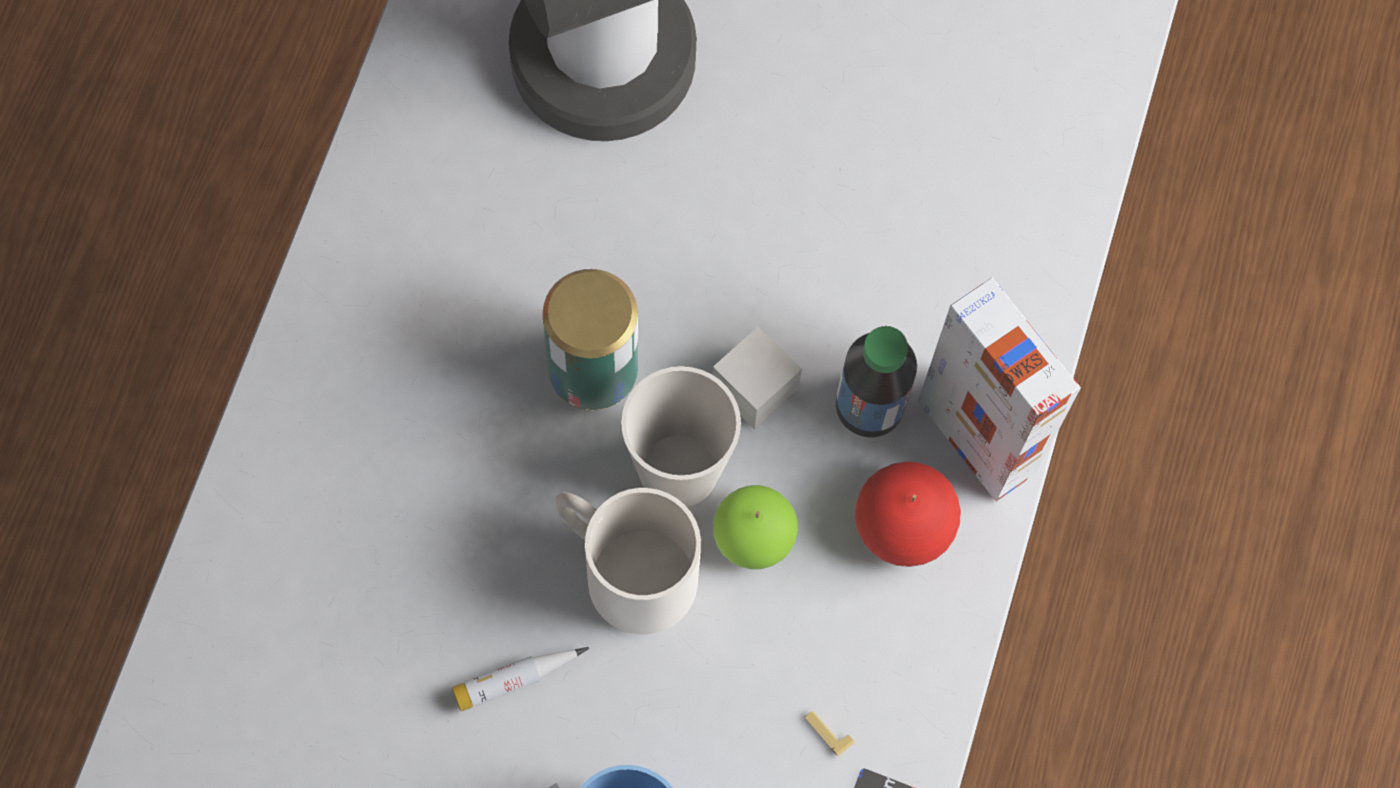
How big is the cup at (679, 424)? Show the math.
Physical size ≈ 8.9 cm
Edge pixels: (648, 487), (706, 372)
Size in the image = √((706 - 648)² + (487 - 372)²) = 129 px
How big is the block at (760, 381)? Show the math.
Physical size ≈ 5.3 cm
Edge pixels: (732, 350), (781, 404)
Size in the image = √((781 - 732)² + (404 - 350)²) = 73 px
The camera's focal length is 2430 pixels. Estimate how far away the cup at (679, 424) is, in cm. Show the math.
Depth = focal length · physical size / size in the image = 2430 · 8.9 / 129 = 167.7 cm
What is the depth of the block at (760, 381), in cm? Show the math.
Depth = focal length · physical size / size in the image = 2430 · 5.3 / 73 = 176.4 cm
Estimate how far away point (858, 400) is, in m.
1.713
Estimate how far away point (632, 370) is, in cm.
174.6
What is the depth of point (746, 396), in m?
1.739
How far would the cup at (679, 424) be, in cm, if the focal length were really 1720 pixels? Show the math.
Depth = focal length · physical size / size in the image = 1720 · 8.9 / 129 = 118.7 cm
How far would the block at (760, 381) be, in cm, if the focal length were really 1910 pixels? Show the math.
Depth = focal length · physical size / size in the image = 1910 · 5.3 / 73 = 138.7 cm
